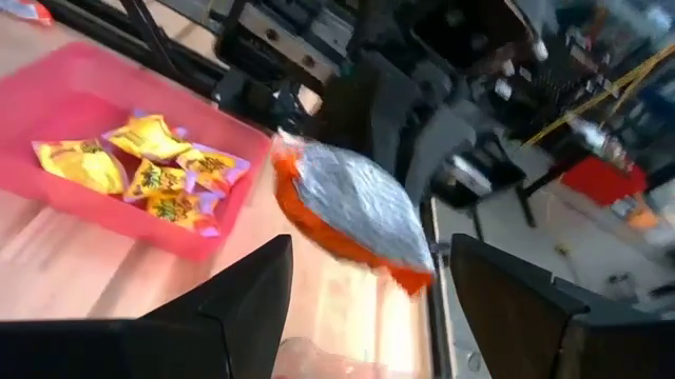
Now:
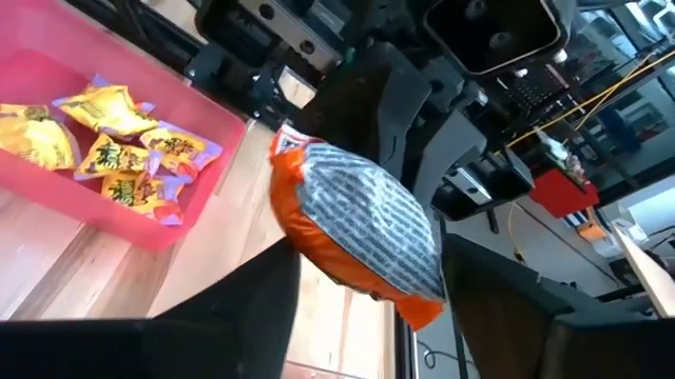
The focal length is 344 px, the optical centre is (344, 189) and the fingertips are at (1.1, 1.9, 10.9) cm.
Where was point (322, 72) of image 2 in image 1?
[322, 81]
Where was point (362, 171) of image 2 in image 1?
[352, 165]
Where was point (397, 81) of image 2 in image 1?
[387, 85]
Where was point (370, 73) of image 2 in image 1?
[363, 79]
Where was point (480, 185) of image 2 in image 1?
[481, 178]
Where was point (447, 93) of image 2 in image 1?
[438, 92]
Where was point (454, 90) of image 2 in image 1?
[443, 89]
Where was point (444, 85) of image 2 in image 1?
[433, 85]
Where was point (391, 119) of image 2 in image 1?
[384, 119]
